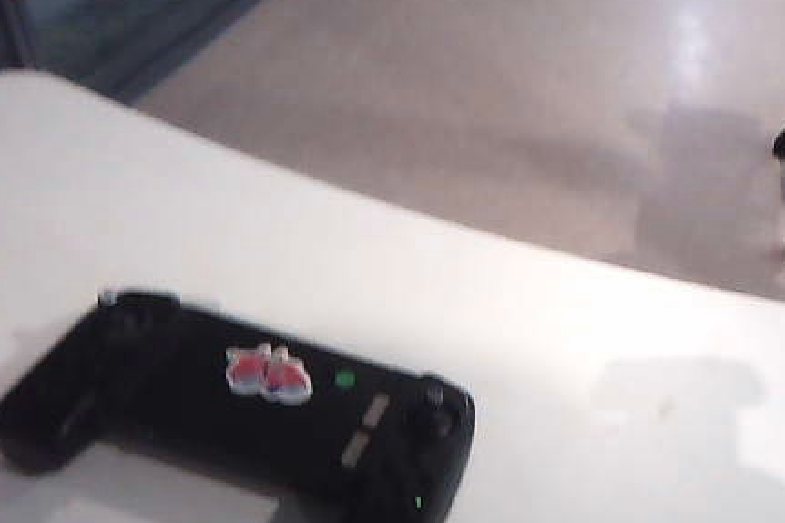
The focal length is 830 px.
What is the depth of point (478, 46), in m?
2.172
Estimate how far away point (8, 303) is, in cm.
47.7
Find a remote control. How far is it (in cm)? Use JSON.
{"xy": [152, 369], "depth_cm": 42.0}
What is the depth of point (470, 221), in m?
1.663
